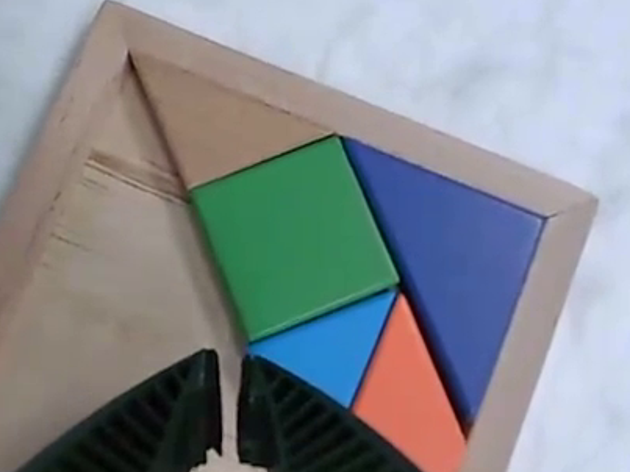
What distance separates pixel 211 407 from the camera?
123mm

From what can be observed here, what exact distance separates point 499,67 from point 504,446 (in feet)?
0.275

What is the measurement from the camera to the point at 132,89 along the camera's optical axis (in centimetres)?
15.5

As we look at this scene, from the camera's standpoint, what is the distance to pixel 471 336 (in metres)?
0.146

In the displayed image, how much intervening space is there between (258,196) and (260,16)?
45 millimetres

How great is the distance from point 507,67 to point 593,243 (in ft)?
0.144

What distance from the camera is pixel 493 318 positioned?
0.482ft

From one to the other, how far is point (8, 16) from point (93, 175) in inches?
1.68

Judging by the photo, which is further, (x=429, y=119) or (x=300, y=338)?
(x=429, y=119)

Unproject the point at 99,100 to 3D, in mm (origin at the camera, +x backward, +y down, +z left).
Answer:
(-152, -29, 47)

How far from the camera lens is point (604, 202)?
0.534 feet

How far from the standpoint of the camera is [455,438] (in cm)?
14.2

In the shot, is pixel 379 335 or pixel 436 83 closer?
pixel 379 335

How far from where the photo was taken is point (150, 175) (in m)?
0.152

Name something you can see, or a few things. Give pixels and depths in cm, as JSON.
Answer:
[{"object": "square wooden tray", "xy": [33, 228], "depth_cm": 14.5}, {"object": "orange triangle", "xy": [415, 400], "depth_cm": 14.2}, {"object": "green square", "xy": [294, 235], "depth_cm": 14.6}, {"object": "dark blue triangle", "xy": [454, 268], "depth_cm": 14.8}]

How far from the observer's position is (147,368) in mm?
145

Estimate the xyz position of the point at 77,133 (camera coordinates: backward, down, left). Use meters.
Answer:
(-0.150, -0.022, 0.051)
